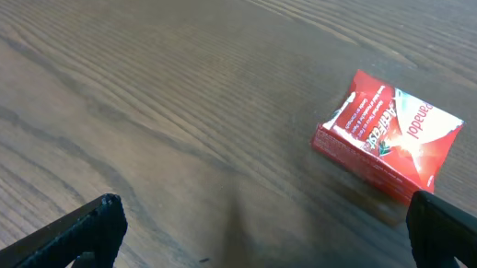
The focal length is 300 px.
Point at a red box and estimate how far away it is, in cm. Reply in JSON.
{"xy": [387, 135], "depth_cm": 20.3}
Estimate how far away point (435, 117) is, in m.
0.209
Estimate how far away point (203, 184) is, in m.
0.217
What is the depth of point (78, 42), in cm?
30.9
